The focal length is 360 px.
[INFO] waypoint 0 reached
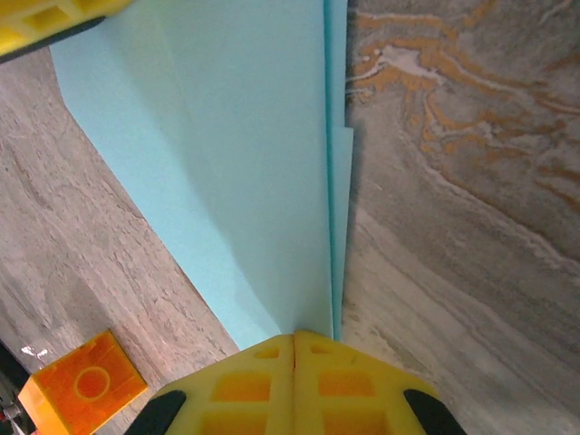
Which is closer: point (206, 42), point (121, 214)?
Point (206, 42).
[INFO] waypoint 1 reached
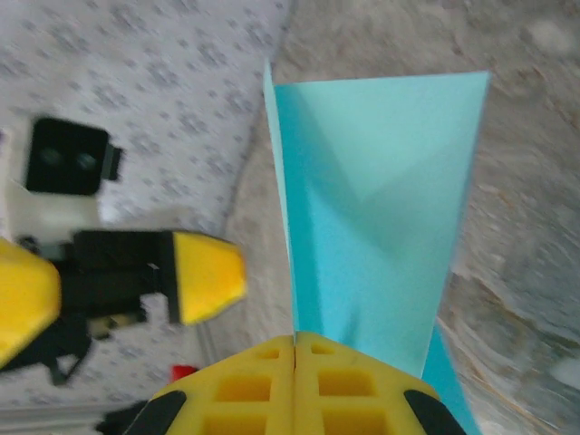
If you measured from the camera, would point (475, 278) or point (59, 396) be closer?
Point (475, 278).
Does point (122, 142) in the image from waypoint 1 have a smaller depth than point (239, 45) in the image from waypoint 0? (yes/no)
No.
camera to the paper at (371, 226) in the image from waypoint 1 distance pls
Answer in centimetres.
11.9 centimeters.
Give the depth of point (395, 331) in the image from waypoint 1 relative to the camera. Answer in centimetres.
13.1 centimeters.
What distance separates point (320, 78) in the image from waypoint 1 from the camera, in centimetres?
43.4 centimeters.
